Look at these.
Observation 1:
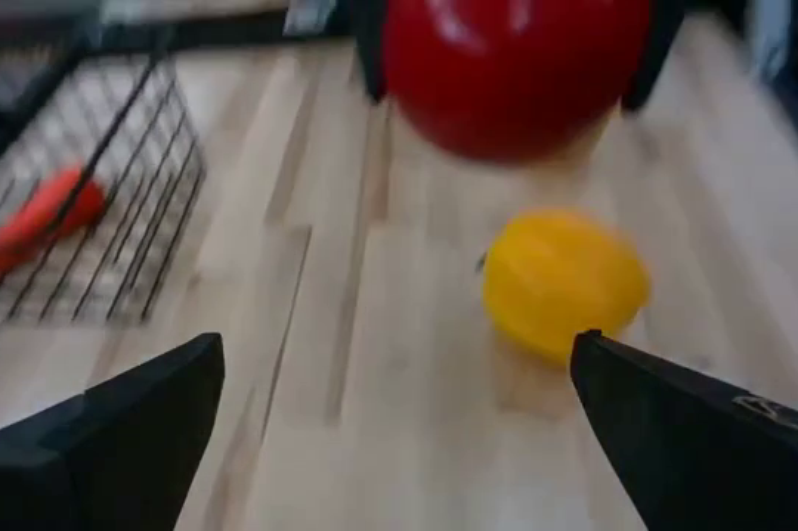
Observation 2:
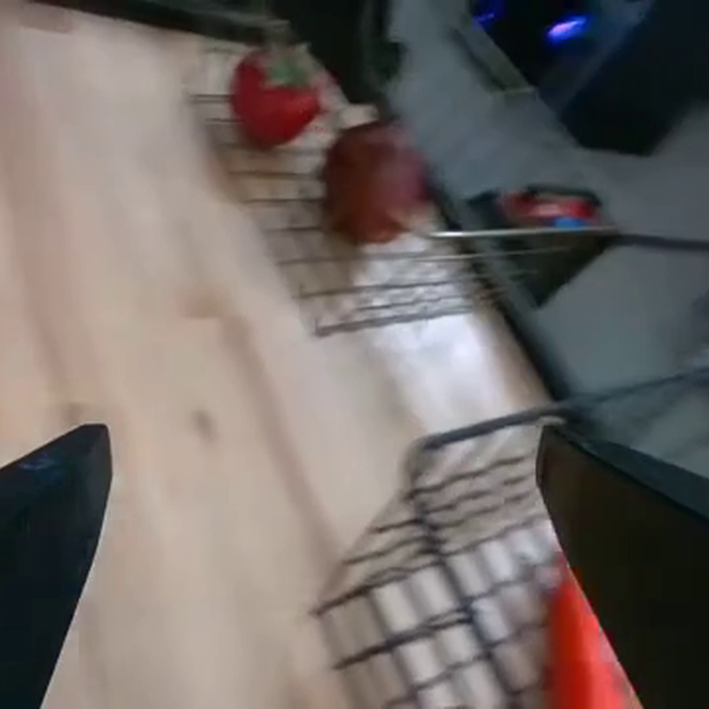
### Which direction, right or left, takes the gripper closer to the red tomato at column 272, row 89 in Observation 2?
Left

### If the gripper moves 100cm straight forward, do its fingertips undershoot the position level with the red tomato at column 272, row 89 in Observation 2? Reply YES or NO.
NO

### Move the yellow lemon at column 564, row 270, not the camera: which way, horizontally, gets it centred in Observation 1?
Left

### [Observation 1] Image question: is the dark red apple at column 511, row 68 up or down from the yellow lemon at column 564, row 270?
Up

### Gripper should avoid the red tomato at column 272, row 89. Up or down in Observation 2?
Down

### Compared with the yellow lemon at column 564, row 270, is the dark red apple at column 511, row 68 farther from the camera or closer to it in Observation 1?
Closer

